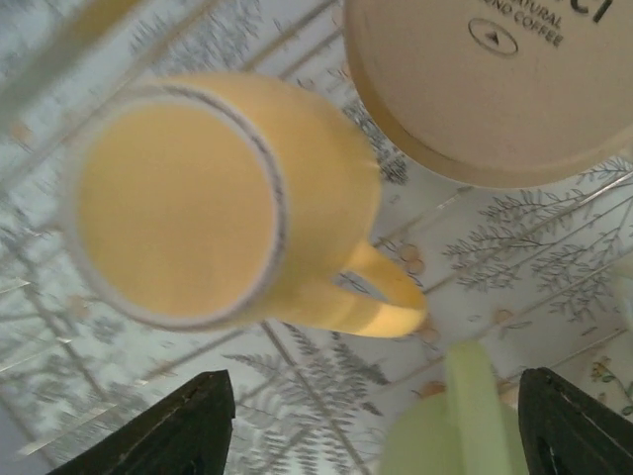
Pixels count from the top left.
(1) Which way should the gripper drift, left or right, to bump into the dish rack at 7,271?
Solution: left
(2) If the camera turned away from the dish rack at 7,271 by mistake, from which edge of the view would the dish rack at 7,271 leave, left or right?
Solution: left
